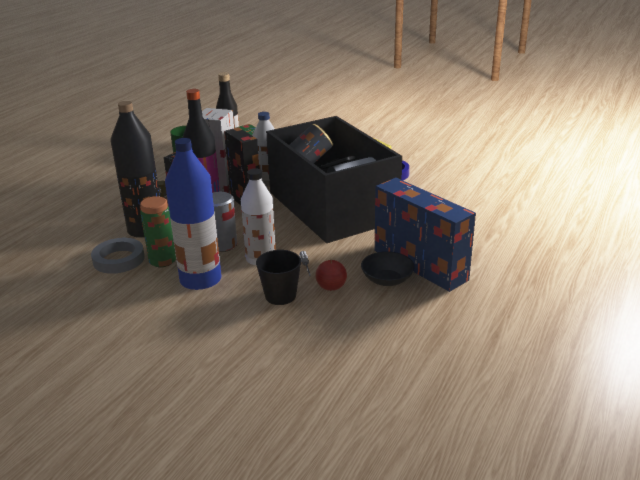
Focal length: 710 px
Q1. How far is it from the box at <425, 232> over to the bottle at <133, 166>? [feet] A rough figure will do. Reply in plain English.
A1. That's roughly 2 ft.

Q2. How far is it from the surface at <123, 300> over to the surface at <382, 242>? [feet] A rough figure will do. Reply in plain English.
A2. That's roughly 2 ft.

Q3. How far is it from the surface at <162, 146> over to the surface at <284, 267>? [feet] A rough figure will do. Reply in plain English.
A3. That's roughly 3 ft.

